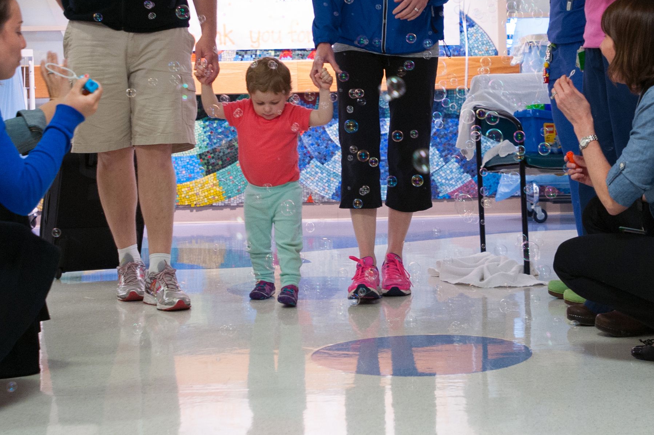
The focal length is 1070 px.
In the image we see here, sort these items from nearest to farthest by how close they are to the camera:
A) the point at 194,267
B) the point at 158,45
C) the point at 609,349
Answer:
the point at 609,349 < the point at 158,45 < the point at 194,267

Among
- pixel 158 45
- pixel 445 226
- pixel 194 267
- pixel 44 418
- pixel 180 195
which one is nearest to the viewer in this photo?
pixel 44 418

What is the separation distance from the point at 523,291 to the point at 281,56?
3492mm

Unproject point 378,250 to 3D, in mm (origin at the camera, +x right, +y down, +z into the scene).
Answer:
(231, 142, 4770)

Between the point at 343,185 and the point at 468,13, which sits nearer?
the point at 343,185

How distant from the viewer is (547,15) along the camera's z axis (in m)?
6.36

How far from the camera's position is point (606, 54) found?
2710 mm

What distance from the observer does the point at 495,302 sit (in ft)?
11.8

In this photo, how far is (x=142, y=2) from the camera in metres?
3.53

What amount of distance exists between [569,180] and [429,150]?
7.74 feet

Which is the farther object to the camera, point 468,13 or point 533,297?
point 468,13

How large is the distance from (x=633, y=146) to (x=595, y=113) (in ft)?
1.90

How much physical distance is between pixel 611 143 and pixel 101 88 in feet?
5.34

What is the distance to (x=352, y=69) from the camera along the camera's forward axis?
3558 mm

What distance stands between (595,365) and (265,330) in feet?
3.30

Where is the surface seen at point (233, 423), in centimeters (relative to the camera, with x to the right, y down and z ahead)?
(-19, 42, 226)

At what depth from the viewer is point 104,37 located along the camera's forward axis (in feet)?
11.5

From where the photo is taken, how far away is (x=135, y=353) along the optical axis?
297cm

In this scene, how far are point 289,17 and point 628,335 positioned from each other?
441 centimetres

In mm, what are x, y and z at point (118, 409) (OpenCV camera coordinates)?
(-454, 417, 2412)

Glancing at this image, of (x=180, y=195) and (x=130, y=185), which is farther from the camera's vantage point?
(x=180, y=195)

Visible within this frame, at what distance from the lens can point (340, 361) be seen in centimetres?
279

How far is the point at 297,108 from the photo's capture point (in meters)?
3.88
